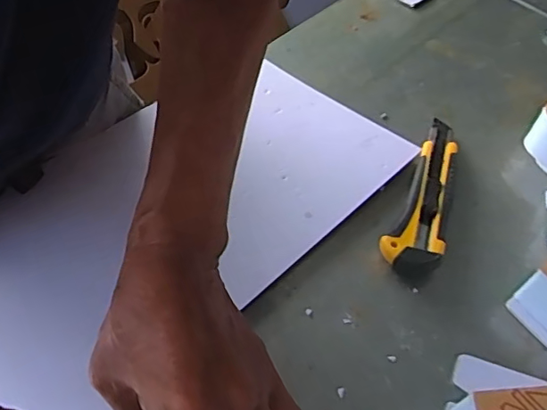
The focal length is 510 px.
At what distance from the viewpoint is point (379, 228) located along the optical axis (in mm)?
431

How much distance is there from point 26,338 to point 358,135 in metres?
0.335

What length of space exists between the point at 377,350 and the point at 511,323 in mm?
100

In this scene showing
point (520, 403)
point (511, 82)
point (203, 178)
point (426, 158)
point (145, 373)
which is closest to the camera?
point (145, 373)

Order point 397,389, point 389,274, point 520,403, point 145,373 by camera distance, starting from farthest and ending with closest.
point 389,274 → point 397,389 → point 520,403 → point 145,373

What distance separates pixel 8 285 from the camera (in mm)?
397

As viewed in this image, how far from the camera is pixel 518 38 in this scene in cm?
60.1

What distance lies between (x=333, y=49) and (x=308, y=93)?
0.081 meters

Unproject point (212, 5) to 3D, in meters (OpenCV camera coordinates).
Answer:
(-0.035, -0.113, 0.273)

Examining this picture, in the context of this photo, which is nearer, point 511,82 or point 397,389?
point 397,389

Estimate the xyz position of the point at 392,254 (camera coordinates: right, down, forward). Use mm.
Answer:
(84, 33, 409)

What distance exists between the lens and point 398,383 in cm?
37.6

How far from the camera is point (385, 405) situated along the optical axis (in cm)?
36.7

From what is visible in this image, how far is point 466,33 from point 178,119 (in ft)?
1.502

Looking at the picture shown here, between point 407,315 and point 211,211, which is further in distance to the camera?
point 407,315

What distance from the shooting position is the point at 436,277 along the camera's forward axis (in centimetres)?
41.8

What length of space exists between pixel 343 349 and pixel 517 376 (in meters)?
0.109

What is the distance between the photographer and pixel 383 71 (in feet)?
1.809

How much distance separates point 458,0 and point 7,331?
616 millimetres

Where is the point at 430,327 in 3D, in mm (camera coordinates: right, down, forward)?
(105, 82, 398)

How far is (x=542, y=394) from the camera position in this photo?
334 mm

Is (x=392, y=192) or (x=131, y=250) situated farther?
(x=392, y=192)

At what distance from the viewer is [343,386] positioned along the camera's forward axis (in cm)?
36.8
